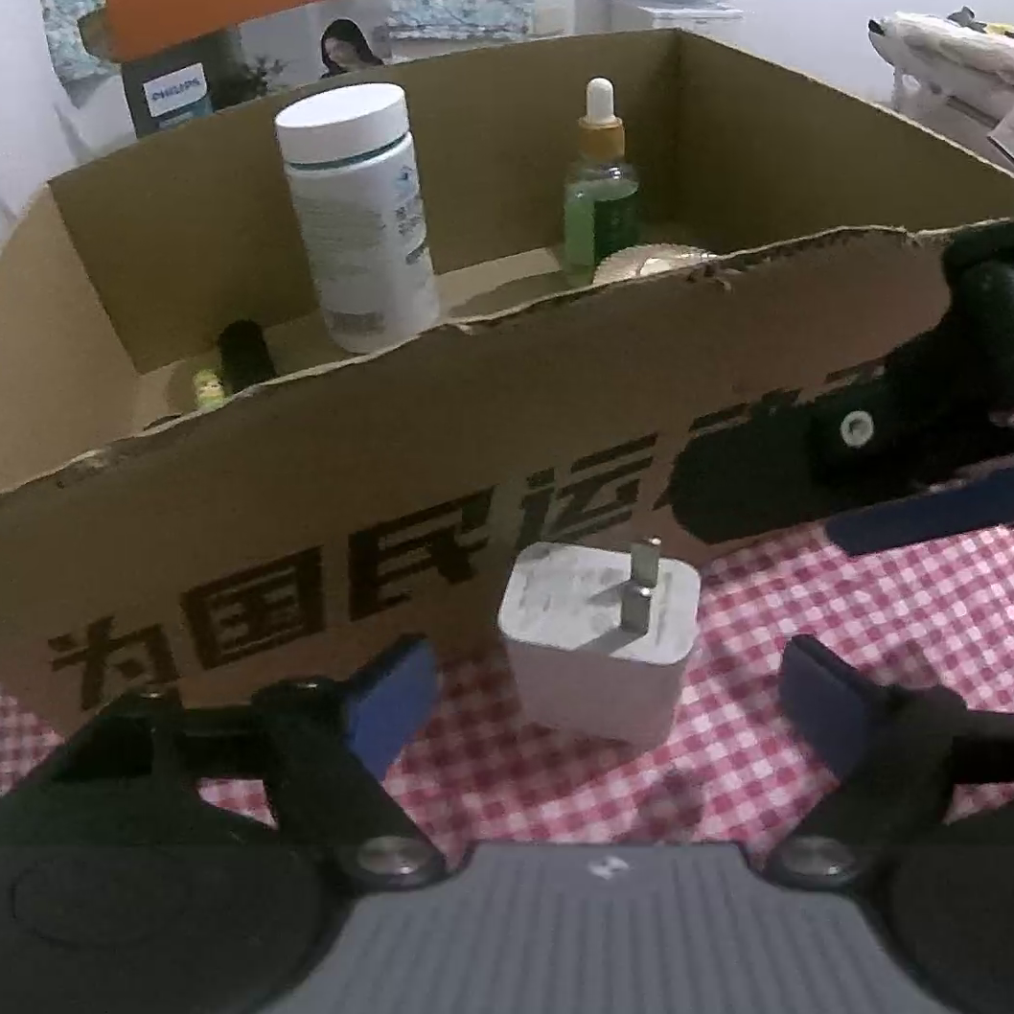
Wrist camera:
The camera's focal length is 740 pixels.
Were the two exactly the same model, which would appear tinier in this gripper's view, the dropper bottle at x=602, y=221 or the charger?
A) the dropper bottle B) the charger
A) the dropper bottle
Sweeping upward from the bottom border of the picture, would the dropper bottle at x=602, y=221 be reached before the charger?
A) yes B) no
B) no
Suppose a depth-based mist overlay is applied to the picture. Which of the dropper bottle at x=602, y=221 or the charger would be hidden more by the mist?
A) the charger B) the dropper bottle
B) the dropper bottle
